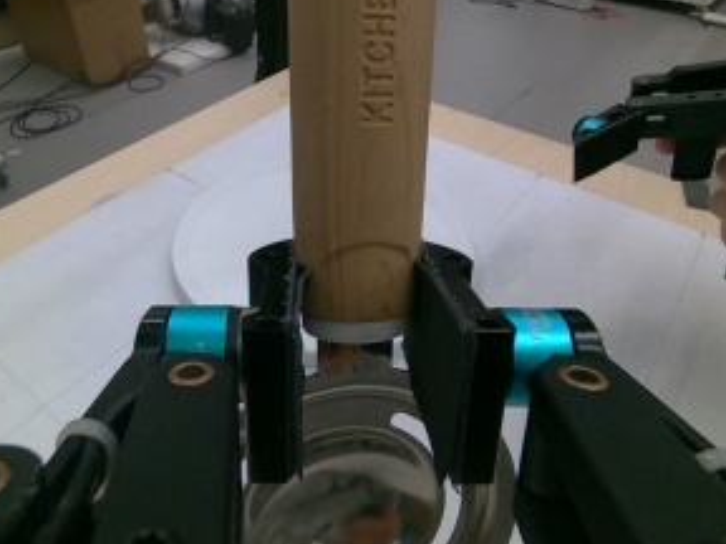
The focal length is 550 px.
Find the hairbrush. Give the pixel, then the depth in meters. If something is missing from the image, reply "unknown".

unknown

Work out how far the surface at (684, 295) is from the camera's viewpoint. (Unit: meters) Roughly is fine.

~0.39 m.

Compare the handle with the surface at (686, 61): which one is closer to the camera? If something is missing from the image, reply "unknown".

The handle.

